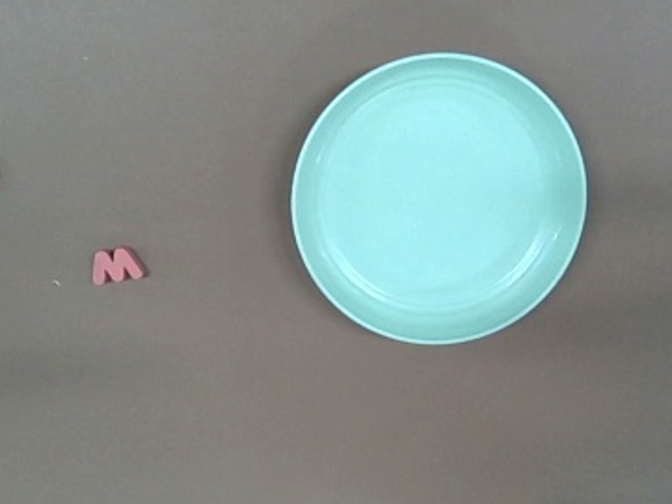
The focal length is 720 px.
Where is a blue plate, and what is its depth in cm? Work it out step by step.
Position in the image: (438, 188)
Edge pixels: (293, 198), (585, 198)
Span in the image = 585 − 293 = 292 px
True span ≈ 19.6 cm
Distance from the camera = focal length × true span / span in the image = 720 × 19.6 / 292 = 48.3 cm
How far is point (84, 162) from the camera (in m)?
0.49
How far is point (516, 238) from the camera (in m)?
0.51
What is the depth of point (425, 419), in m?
0.56
